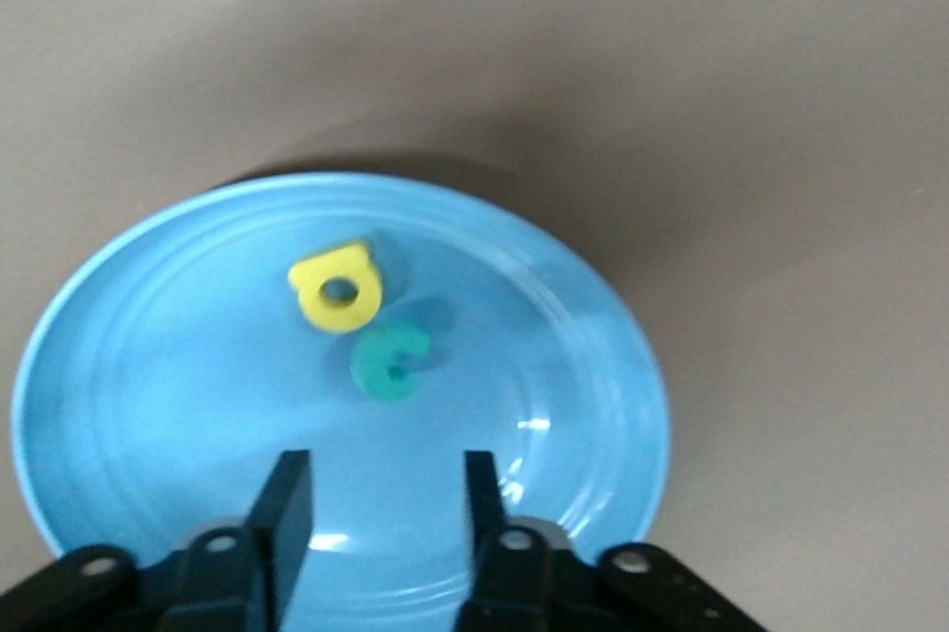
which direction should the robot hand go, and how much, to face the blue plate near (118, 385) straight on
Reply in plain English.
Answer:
To face the blue plate near (118, 385) head-on, the hand should translate 3.3 in to the left and 0.6 in up.
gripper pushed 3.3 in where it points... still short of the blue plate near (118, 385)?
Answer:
no
